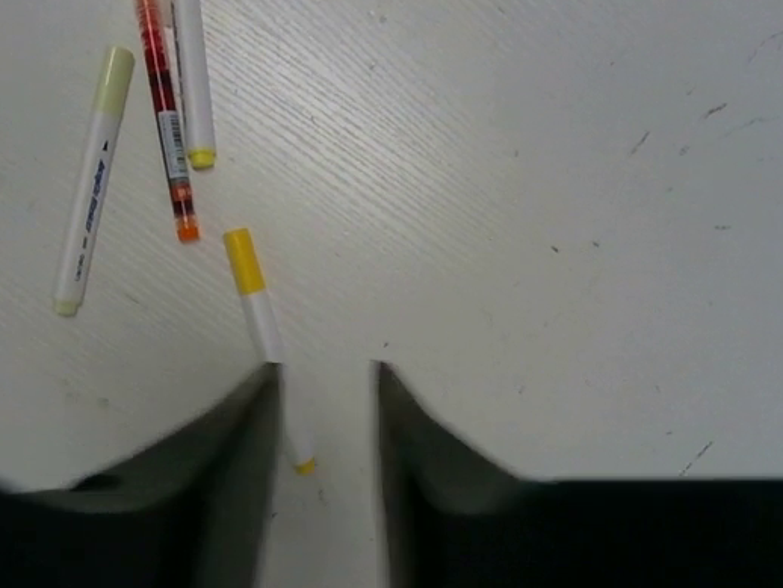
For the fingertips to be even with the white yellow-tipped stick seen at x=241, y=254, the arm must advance 112 millimeters.
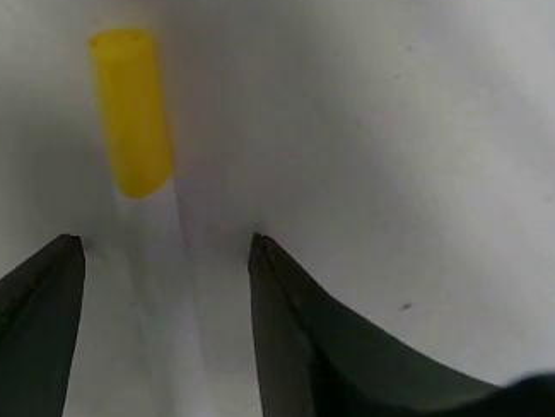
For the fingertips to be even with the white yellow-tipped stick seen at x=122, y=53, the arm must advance 11 millimeters.
